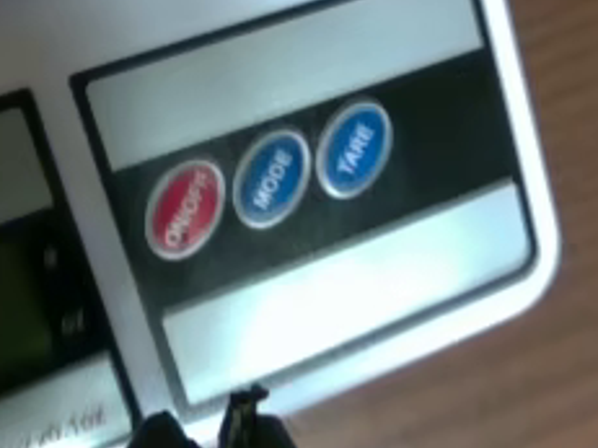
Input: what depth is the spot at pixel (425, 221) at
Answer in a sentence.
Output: The depth of the spot at pixel (425, 221) is 0.142 metres.
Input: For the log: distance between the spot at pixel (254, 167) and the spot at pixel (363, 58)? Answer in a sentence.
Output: A string stretched from the spot at pixel (254, 167) to the spot at pixel (363, 58) would measure 0.025 metres.
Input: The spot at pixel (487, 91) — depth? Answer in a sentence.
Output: Looking through the camera, the spot at pixel (487, 91) is about 0.142 metres away.
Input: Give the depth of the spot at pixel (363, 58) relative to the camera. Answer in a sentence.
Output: The z-distance from the camera to the spot at pixel (363, 58) is 0.133 metres.
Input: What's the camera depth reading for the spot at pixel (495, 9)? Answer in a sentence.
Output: The spot at pixel (495, 9) is at a depth of 0.141 metres.
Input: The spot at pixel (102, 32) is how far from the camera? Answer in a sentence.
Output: The spot at pixel (102, 32) lies at roughly 0.118 metres from the camera.
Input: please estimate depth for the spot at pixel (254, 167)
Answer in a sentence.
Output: Measured from the camera, the spot at pixel (254, 167) is 0.129 metres away.
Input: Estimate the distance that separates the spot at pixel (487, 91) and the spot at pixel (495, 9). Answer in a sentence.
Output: A straight line from the spot at pixel (487, 91) to the spot at pixel (495, 9) would be 0.014 metres long.
